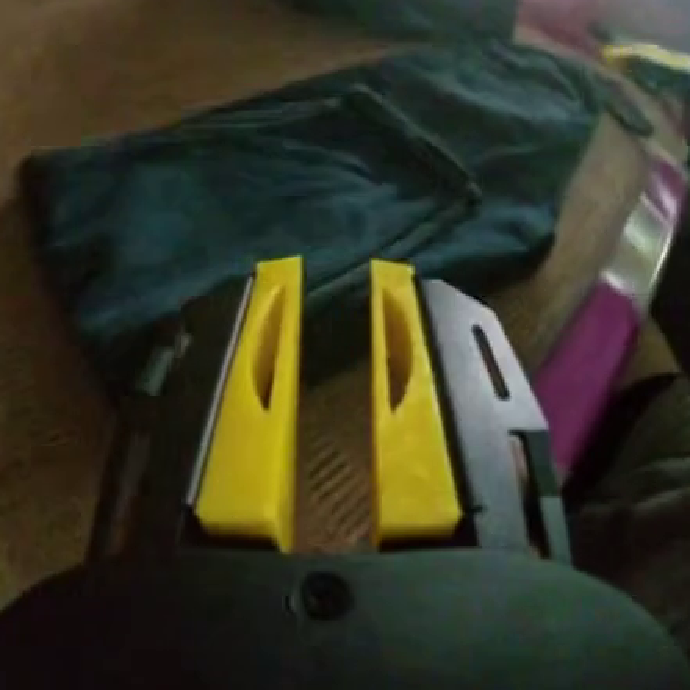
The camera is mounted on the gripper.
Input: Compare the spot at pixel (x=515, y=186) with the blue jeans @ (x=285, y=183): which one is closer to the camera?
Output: the blue jeans @ (x=285, y=183)
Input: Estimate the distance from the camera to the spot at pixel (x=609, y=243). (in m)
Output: approx. 0.409 m
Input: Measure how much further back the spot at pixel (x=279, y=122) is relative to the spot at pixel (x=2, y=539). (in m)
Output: approx. 0.160 m
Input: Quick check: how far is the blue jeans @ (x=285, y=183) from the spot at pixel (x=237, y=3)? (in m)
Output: approx. 0.384 m
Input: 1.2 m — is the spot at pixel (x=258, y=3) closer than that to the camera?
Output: yes
